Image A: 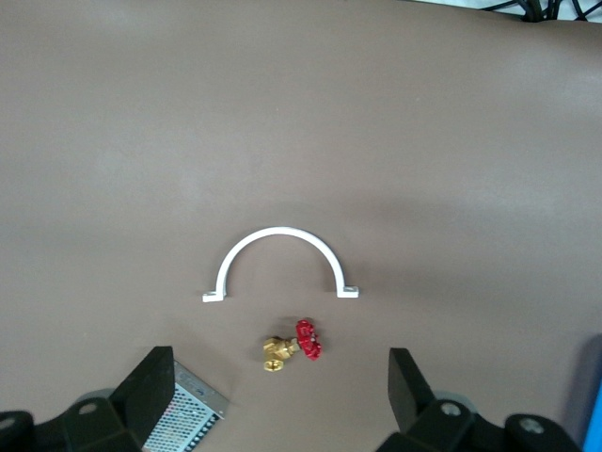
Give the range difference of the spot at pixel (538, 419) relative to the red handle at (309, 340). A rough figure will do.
-14 inches
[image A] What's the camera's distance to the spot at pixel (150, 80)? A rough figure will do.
18 inches
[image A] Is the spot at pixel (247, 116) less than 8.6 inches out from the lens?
nope
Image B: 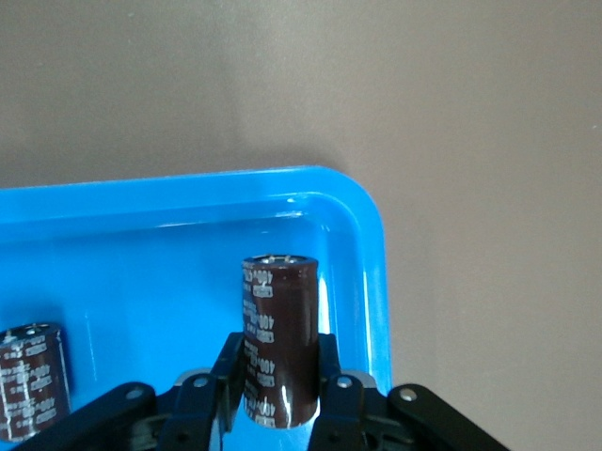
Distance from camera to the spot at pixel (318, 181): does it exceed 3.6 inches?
yep
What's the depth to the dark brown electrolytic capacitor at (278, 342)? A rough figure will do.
5 inches
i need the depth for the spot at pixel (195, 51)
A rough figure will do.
7 inches
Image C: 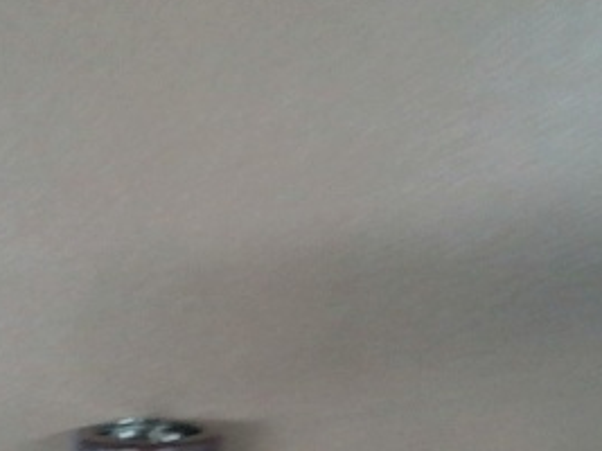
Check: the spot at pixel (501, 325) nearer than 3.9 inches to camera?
nope
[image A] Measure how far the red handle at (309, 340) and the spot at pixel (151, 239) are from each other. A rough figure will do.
10 inches
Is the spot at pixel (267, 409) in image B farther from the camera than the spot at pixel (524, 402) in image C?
nope
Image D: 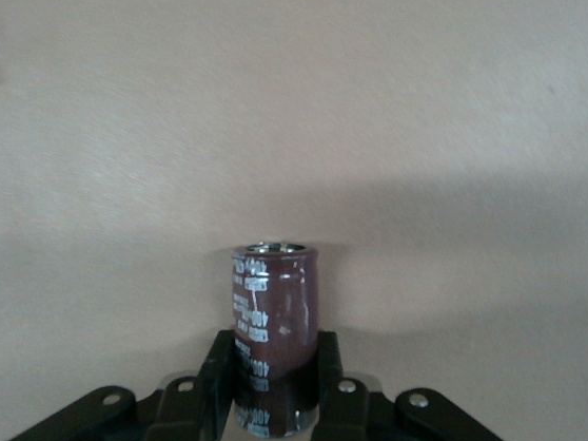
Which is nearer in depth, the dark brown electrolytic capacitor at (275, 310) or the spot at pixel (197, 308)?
the dark brown electrolytic capacitor at (275, 310)
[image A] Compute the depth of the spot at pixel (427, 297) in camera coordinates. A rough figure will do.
19 inches
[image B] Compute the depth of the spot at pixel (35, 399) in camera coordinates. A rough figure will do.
7 inches
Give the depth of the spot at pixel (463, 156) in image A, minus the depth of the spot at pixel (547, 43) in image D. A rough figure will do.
12 inches
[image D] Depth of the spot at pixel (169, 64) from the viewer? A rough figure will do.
6 inches
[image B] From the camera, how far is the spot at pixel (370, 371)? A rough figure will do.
7 inches
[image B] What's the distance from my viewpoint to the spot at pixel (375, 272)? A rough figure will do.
7 inches
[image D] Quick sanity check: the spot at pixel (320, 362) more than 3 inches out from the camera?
yep
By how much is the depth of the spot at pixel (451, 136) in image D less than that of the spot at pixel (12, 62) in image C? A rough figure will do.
1 inch
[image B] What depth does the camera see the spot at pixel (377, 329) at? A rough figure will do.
7 inches
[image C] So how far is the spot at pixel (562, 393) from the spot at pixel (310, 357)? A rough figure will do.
2 inches
